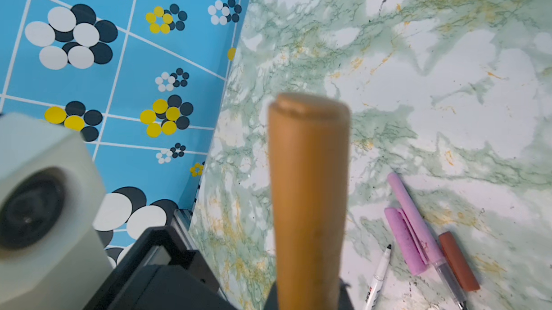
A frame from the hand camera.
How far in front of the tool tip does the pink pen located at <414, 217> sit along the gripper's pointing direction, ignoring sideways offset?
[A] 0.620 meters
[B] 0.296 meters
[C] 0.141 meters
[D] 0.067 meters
[C] 0.141 meters
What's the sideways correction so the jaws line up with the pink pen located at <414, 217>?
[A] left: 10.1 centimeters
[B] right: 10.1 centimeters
[B] right: 10.1 centimeters
